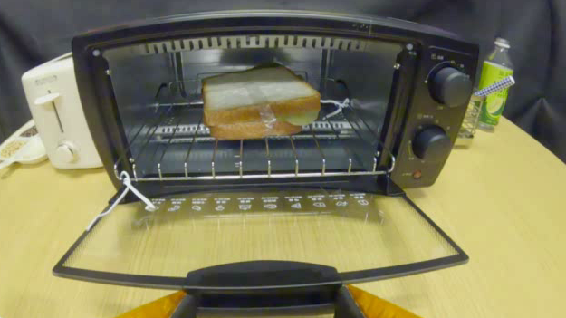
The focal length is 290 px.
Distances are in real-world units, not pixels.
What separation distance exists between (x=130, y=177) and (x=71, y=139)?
0.367 ft

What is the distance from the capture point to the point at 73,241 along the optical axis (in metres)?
0.198

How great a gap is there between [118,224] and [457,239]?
0.305 meters

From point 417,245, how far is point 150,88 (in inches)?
12.70

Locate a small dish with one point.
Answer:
(19, 148)

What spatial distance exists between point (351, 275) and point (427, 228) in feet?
0.433

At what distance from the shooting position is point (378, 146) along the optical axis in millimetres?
256

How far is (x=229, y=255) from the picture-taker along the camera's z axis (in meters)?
0.204

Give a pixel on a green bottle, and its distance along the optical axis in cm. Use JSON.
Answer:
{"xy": [493, 107], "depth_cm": 40.6}

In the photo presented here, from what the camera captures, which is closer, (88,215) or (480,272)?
(480,272)

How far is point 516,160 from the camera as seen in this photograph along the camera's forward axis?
35.5 centimetres

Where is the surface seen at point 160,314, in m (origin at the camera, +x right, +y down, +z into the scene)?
(-0.055, 0.079, 0.104)

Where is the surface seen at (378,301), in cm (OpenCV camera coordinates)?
(4.6, 7.6, 11.7)

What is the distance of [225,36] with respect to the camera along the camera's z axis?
0.180 m

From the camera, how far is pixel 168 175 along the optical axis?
0.839 ft

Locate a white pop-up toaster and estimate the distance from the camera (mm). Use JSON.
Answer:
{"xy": [60, 111], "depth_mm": 244}

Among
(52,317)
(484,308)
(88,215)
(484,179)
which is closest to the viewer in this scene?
(52,317)

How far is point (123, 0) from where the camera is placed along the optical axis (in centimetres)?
49.3

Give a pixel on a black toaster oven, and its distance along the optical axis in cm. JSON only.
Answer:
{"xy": [447, 111], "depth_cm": 22.0}

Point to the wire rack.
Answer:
(252,158)

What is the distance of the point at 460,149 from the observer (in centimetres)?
37.1

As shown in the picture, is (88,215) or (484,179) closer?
(88,215)
